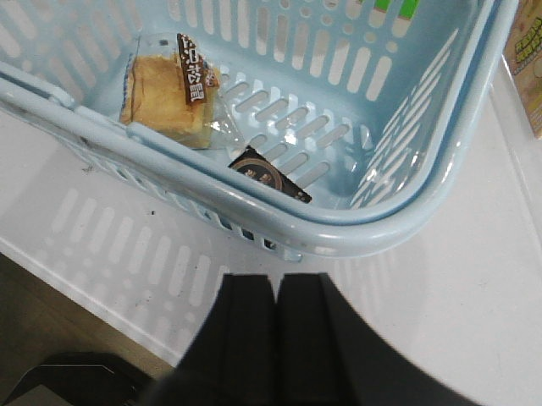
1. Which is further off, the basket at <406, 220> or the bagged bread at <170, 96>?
The bagged bread
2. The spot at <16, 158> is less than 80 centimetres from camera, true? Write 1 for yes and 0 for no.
1
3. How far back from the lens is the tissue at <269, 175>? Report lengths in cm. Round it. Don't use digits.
Thirty-five centimetres
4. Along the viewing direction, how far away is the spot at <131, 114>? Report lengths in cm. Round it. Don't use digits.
Thirty-five centimetres
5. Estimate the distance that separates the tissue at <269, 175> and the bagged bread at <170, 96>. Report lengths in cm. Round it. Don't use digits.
Eleven centimetres
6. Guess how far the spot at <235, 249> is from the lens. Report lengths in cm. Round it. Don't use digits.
Thirty-six centimetres
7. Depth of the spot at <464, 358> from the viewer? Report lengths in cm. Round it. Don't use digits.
Thirty-three centimetres
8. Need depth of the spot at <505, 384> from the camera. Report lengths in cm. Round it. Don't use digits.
Thirty-two centimetres
